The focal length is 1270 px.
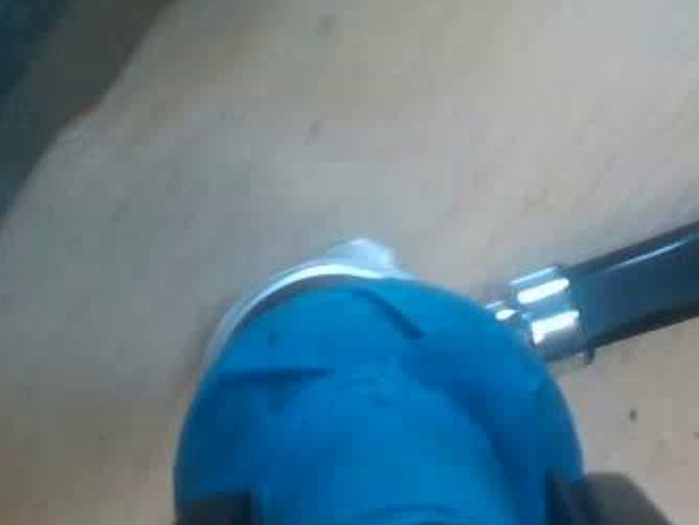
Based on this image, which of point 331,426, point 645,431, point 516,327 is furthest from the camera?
point 645,431

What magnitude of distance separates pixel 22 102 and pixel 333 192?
8.3cm

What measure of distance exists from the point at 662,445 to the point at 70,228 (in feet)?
0.507

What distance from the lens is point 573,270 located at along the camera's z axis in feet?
0.984

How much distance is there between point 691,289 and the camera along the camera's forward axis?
11.75 inches

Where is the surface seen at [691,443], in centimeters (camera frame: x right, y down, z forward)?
(8.5, 4.5, 31.8)

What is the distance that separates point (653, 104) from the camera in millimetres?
334

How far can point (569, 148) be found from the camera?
1.079 ft

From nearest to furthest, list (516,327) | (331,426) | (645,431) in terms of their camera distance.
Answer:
(331,426), (516,327), (645,431)

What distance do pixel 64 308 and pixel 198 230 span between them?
3.7 centimetres

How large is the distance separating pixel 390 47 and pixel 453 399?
20.1 cm

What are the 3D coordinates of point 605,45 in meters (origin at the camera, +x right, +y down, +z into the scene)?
(0.067, -0.057, 0.336)

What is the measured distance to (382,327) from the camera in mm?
148

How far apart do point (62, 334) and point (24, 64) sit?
0.070 m

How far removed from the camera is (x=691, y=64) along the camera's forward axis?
0.338m

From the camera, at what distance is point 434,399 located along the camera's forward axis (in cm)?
13.6

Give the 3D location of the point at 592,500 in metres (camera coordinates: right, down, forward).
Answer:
(0.021, 0.020, 0.109)

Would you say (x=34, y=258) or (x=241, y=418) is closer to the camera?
(x=241, y=418)

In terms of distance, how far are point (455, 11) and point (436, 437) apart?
0.225 m

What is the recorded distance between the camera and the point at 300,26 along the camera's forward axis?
32.5 centimetres

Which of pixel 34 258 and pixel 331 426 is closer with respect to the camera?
pixel 331 426

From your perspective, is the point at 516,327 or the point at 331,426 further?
the point at 516,327

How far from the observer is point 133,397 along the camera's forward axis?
0.989 ft
